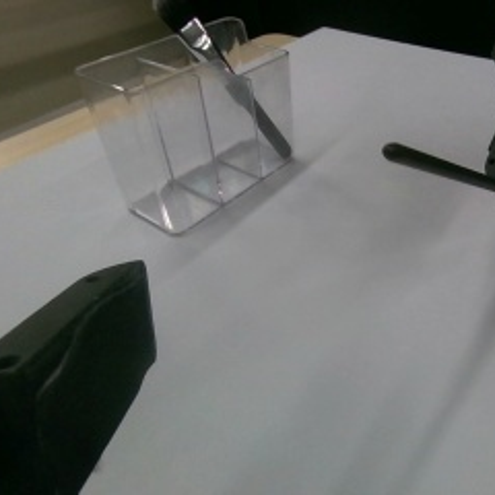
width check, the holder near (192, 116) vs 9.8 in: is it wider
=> no
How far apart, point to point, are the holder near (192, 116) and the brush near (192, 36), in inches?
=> 3.0
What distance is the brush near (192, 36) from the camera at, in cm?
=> 30.2
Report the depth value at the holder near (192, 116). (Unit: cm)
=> 26.7
